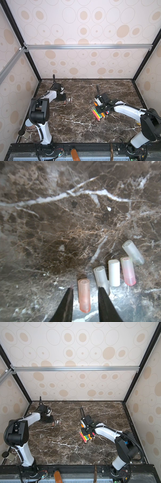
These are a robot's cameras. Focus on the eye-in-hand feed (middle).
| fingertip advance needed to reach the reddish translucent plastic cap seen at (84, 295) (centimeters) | 1.0 |
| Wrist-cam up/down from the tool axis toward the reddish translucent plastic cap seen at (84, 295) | down |
